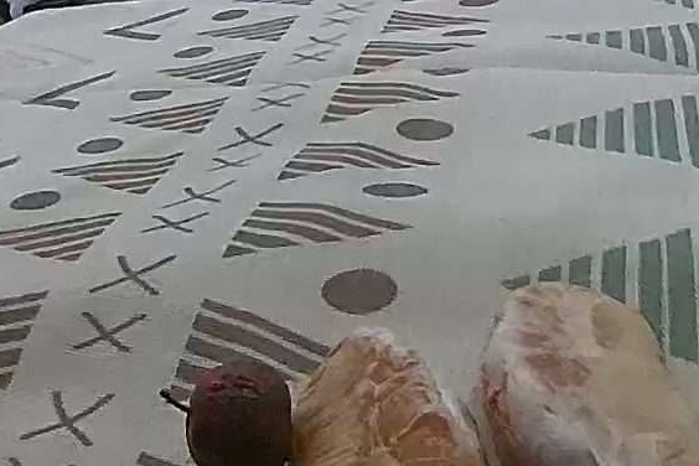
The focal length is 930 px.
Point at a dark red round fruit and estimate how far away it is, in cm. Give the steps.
Position in the image: (239, 412)
Opposite edges: (187, 425), (291, 425)
Apparent span = 291 - 187 = 104 px
Actual span: about 2.2 cm
Distance = focal length * actual span / apparent span = 930 * 2.2 / 104 = 19.7 cm
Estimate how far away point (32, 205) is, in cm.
29.6
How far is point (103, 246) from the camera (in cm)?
26.3
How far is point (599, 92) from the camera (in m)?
0.32
